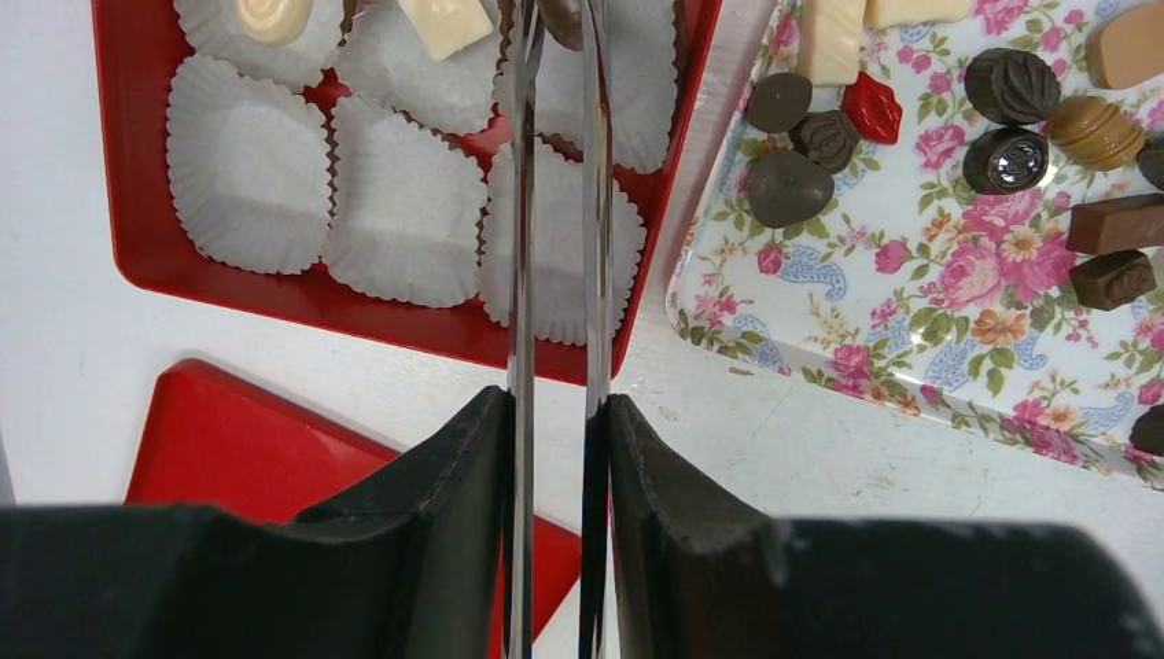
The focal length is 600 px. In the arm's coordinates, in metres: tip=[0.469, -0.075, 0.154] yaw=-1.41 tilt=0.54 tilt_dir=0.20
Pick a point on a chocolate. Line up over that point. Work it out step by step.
Chocolate: pixel (1012, 83)
Going straight down, the gripper lands at: (578, 273)
Error right in the picture: about 0.168 m
Error up in the picture: about 0.082 m
Picture right, in the arm's axes = (cos(yaw), sin(yaw)) = (cos(-1.41), sin(-1.41)) = (0.160, -0.987)
Picture up, in the arm's axes = (-sin(yaw), cos(yaw)) = (0.987, 0.160)
Move = error right * picture right + error up * picture up = 0.168 * (0.160, -0.987) + 0.082 * (0.987, 0.160) = (0.108, -0.153) m
Goal = tip + move = (0.469, -0.075) + (0.108, -0.153) = (0.577, -0.228) m
Distance to move = sqrt(0.108^2 + (-0.153)^2) = 0.187 m
Lined up to begin with (within 0.02 m)? 0.187 >= 0.02, so no
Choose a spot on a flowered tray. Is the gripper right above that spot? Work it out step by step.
Flowered tray: pixel (903, 298)
Going straight down, the gripper lands at: (578, 273)
Error right in the picture: about 0.152 m
Error up in the picture: about -0.011 m
Picture right, in the arm's axes = (cos(yaw), sin(yaw)) = (cos(-1.41), sin(-1.41)) = (0.160, -0.987)
Picture up, in the arm's axes = (-sin(yaw), cos(yaw)) = (0.987, 0.160)
Move = error right * picture right + error up * picture up = 0.152 * (0.160, -0.987) + (-0.011) * (0.987, 0.160) = (0.013, -0.152) m
Goal = tip + move = (0.469, -0.075) + (0.013, -0.152) = (0.482, -0.227) m
Distance to move = sqrt(0.013^2 + (-0.152)^2) = 0.153 m
Lined up (within 0.02 m)? 0.153 >= 0.02, so no
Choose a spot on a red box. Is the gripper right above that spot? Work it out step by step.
Red box: pixel (143, 48)
Going straight down, the gripper lands at: (578, 273)
Error right in the picture: about -0.156 m
Error up in the picture: about 0.092 m
Picture right, in the arm's axes = (cos(yaw), sin(yaw)) = (cos(-1.41), sin(-1.41)) = (0.160, -0.987)
Picture up, in the arm's axes = (-sin(yaw), cos(yaw)) = (0.987, 0.160)
Move = error right * picture right + error up * picture up = -0.156 * (0.160, -0.987) + 0.092 * (0.987, 0.160) = (0.066, 0.169) m
Goal = tip + move = (0.469, -0.075) + (0.066, 0.169) = (0.535, 0.094) m
Distance to move = sqrt(0.066^2 + 0.169^2) = 0.181 m
Lined up (within 0.02 m)? 0.181 >= 0.02, so no
